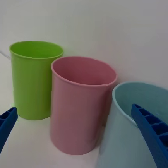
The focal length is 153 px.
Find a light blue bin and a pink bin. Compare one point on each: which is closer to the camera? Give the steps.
Light blue bin: pixel (137, 143), depth ≈ 23.1 cm
Pink bin: pixel (80, 104), depth ≈ 32.9 cm
Comparison: 23.1 < 32.9
Answer: light blue bin
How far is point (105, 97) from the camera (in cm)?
33.8
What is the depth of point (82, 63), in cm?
45.4
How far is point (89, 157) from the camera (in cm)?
40.1
